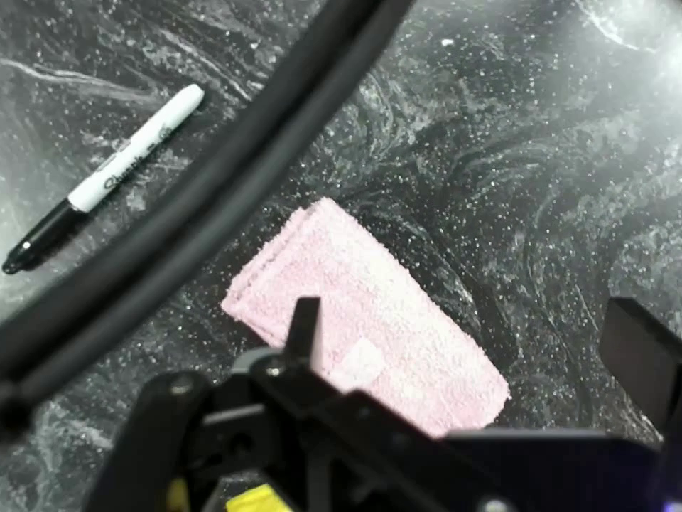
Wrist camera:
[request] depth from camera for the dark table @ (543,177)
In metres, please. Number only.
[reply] 0.283
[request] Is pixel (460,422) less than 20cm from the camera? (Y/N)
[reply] N
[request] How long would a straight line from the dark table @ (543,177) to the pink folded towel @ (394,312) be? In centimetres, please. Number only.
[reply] 11.2
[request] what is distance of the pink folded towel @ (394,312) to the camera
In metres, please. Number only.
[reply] 0.267
